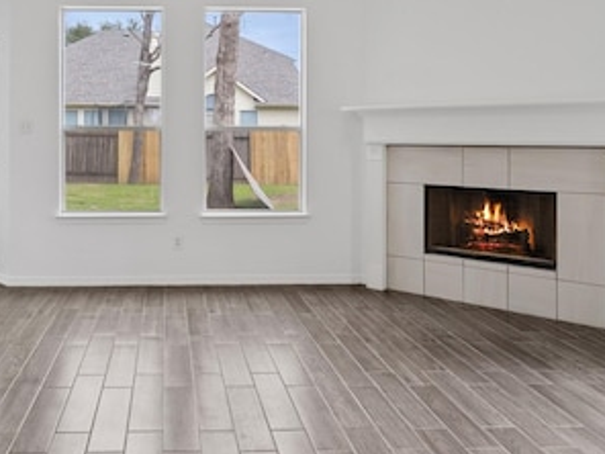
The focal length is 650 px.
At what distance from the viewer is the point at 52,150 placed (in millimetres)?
5193

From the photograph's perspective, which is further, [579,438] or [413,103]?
[413,103]

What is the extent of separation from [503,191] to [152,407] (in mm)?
3316

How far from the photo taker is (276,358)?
3814mm

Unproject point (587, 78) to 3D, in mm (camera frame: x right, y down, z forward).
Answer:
(1929, -1048, 4842)

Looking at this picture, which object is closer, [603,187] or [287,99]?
[603,187]

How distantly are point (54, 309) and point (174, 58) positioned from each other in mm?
2280

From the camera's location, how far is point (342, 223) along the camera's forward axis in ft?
18.9

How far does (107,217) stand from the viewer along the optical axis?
5336mm

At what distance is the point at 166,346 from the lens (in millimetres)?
3920

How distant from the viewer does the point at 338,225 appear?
576 centimetres

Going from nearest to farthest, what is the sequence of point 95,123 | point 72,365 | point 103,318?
point 72,365 < point 103,318 < point 95,123

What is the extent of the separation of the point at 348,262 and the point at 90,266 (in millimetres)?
2206

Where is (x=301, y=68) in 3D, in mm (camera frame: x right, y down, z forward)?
(-23, -1378, 5613)

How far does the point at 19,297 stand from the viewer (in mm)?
4920

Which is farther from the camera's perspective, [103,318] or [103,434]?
[103,318]

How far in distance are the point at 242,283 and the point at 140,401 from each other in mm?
2539

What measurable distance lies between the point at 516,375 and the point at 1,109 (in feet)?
14.3

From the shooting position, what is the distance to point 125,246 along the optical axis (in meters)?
5.41

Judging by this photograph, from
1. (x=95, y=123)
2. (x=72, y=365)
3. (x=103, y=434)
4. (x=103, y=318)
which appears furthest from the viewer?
(x=95, y=123)

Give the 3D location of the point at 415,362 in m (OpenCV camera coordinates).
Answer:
(0.60, 0.74, 3.90)

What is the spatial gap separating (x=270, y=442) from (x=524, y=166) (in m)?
3.15

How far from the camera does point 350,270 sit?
582cm
